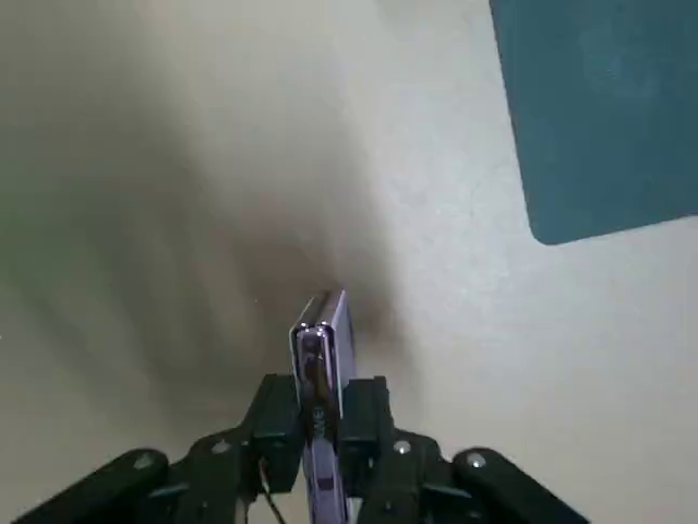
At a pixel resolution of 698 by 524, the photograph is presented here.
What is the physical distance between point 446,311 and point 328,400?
0.115 metres

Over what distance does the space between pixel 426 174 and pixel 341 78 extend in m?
0.065

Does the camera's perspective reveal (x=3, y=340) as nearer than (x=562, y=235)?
No

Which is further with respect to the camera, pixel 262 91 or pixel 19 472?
pixel 19 472

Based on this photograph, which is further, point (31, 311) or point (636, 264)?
point (31, 311)

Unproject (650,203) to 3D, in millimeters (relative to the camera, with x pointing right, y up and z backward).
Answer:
(151, 32, -211)

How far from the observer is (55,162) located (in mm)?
228

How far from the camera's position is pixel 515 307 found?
0.222 meters

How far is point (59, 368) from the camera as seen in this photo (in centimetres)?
24.2

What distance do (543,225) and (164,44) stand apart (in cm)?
21.8

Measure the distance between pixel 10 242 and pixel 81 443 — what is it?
0.123 meters

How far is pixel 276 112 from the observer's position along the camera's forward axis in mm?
218

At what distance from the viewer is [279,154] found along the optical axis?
22.1 cm

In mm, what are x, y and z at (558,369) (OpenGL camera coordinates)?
(110, -55, -224)

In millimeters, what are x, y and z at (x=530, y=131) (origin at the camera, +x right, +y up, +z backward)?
(90, 68, -211)

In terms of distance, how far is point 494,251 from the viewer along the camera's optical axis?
0.720 ft

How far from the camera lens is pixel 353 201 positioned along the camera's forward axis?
0.725 feet

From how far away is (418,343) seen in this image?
0.745 ft

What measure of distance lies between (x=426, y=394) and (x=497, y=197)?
4.40 inches

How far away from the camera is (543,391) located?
22.6cm

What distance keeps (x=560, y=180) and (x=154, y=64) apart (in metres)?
0.218
